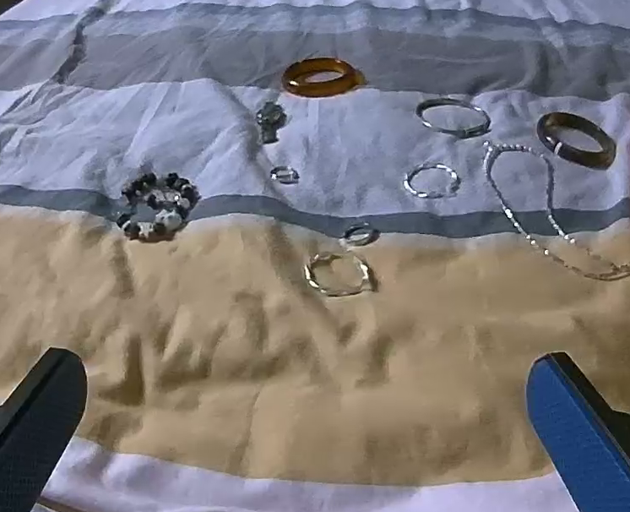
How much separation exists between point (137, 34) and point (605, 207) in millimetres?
587

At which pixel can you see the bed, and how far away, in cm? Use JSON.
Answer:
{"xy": [211, 372], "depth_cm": 27.0}

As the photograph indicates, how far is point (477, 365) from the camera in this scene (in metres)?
0.252

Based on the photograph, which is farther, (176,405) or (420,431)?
(176,405)

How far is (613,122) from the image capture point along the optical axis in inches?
17.44

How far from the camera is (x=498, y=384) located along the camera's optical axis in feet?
0.800

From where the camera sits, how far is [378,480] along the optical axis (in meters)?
0.223

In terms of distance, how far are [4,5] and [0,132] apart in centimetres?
147.9

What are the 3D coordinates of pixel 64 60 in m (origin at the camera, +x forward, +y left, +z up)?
(0.557, 0.310, 0.235)

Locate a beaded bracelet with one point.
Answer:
[158,204]

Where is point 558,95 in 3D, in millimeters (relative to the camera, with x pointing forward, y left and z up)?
(483, -256, 162)

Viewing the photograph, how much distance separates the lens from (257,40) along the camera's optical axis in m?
0.580

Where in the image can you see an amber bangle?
(325, 76)

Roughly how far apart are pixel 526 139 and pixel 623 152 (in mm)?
94

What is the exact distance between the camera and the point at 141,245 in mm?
338

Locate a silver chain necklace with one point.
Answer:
(540, 211)

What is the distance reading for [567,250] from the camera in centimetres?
31.9

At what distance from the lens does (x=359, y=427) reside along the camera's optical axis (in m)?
0.238

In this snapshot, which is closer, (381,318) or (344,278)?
(381,318)

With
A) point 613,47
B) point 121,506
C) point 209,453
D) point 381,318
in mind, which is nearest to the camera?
point 121,506

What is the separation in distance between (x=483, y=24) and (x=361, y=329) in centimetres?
53.9
